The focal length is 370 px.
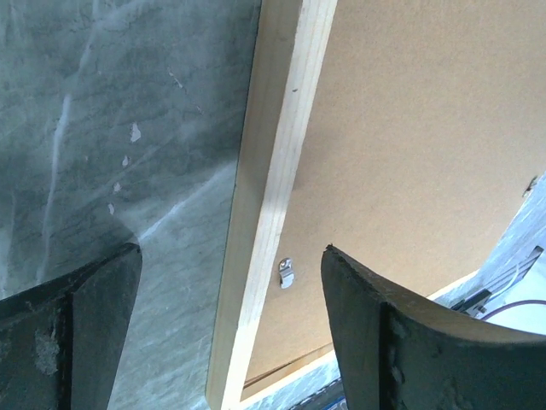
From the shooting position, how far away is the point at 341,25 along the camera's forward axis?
0.135 metres

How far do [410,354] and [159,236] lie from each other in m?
0.110

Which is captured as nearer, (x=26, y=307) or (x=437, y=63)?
(x=26, y=307)

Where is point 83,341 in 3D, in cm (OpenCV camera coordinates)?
(-5.0, 3.6, 9.3)

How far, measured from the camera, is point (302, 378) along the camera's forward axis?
1.159 ft

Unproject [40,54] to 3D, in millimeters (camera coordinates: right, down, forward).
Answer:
(-62, -40, 93)

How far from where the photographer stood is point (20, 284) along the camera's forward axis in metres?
0.125

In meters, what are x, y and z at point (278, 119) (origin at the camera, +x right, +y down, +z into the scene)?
(0.002, -0.030, 0.130)

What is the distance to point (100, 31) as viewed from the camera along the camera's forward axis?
9.9cm

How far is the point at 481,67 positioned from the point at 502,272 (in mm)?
526

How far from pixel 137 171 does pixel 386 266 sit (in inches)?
8.03

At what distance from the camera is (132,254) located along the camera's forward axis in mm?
135

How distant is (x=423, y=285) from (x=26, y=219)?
0.331m

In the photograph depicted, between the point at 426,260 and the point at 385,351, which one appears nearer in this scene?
the point at 385,351

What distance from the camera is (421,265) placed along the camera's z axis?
0.316m

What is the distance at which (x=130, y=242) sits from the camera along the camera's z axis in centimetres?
14.4

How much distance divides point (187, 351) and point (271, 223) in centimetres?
10.6

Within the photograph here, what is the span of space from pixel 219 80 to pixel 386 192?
127 mm

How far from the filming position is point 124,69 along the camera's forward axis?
0.108 metres

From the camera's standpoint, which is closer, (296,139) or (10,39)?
(10,39)

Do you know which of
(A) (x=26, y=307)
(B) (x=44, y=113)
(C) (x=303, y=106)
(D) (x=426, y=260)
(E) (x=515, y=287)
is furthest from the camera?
(E) (x=515, y=287)

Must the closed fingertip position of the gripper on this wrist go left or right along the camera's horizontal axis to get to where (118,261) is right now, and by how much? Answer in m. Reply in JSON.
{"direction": "left", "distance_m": 0.033}

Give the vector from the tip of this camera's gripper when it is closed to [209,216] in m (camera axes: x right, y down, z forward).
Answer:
(-0.010, -0.013, 0.015)

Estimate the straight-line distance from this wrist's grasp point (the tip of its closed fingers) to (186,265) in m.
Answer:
0.034

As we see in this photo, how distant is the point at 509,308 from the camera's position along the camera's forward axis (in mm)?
792

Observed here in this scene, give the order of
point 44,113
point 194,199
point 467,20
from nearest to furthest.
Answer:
point 44,113 → point 194,199 → point 467,20

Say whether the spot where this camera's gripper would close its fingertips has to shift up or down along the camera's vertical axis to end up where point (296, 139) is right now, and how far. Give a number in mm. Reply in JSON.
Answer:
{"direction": "up", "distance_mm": 43}
